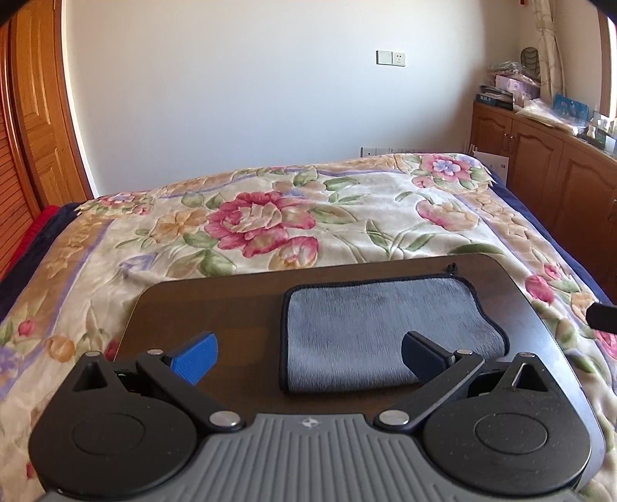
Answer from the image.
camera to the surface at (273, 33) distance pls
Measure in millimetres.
The camera is 1111 mm from the surface at (273, 33).

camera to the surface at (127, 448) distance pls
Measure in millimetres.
The camera is 43 mm from the surface at (127, 448).

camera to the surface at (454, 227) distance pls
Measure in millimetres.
The camera is 586 mm from the surface at (454, 227).

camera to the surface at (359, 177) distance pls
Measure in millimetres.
The camera is 799 mm from the surface at (359, 177).

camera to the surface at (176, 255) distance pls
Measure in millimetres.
The camera is 556 mm from the surface at (176, 255).

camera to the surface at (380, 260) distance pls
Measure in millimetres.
The camera is 506 mm from the surface at (380, 260).

